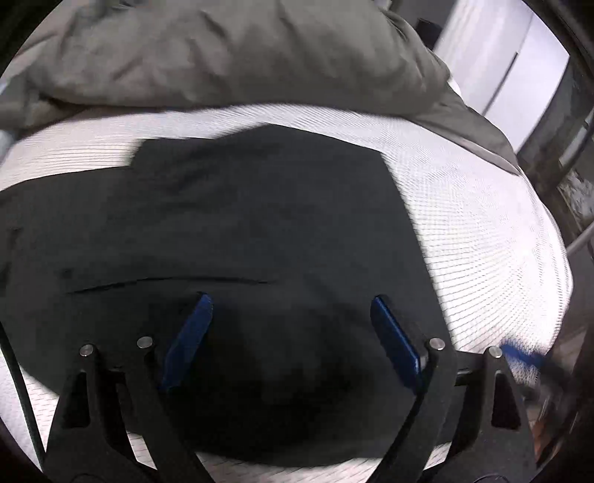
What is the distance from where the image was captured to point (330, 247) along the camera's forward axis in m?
0.184

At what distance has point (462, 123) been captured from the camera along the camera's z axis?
46.6 centimetres

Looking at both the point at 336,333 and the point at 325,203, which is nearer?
the point at 336,333

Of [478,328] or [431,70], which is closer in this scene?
[478,328]

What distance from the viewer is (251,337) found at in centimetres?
13.1

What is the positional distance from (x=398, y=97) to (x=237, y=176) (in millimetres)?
428

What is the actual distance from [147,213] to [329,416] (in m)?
0.206

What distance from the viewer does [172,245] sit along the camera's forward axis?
16.0 cm

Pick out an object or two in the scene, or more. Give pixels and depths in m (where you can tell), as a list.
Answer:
- white mesh mattress [482, 208]
- black pants [241, 230]: 0.181 m
- rumpled grey duvet [230, 55]: 0.288 m

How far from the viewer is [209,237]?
0.560 ft

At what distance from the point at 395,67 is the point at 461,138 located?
286 millimetres

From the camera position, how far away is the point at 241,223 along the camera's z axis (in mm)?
184

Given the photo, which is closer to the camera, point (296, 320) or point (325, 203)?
point (296, 320)

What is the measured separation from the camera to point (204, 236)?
6.72 inches

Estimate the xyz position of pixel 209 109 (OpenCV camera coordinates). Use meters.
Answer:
(-0.149, -0.232, 0.346)

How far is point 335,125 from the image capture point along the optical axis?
371 mm

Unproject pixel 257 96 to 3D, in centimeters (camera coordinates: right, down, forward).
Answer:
(-6.4, -26.1, 36.1)

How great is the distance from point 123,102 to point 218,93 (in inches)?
7.65
